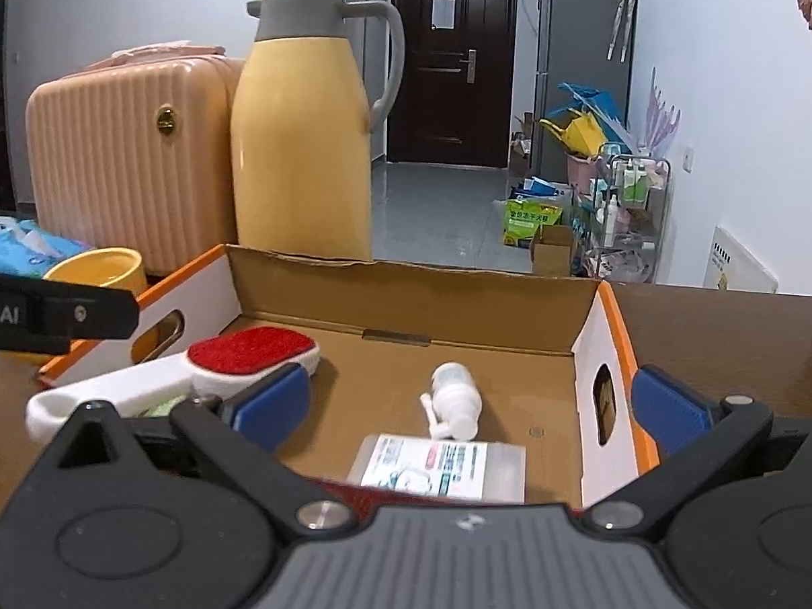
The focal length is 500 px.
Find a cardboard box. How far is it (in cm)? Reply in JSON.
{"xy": [555, 242], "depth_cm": 215.3}
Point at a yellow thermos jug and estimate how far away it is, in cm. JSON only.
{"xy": [304, 122], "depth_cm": 41.3}
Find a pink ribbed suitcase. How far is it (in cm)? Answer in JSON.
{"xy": [129, 136], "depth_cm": 41.2}
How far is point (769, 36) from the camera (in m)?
1.028
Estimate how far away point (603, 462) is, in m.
0.250
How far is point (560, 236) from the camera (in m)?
2.276
